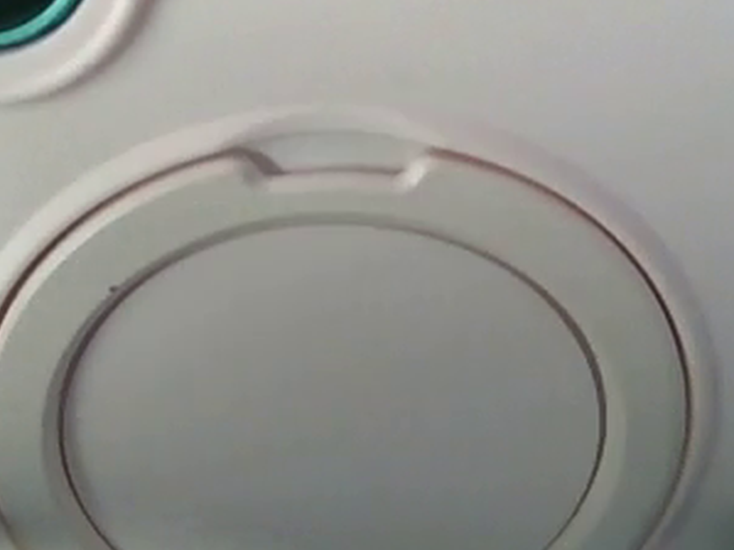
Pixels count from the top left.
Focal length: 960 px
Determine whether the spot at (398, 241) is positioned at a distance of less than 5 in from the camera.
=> Yes
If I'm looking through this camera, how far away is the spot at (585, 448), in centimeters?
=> 8.5 cm
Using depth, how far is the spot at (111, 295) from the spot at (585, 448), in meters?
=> 0.042 m
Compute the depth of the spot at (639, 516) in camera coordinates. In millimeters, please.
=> 89 mm
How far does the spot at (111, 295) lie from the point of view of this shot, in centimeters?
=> 7.4 cm
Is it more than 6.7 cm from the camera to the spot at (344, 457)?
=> Yes
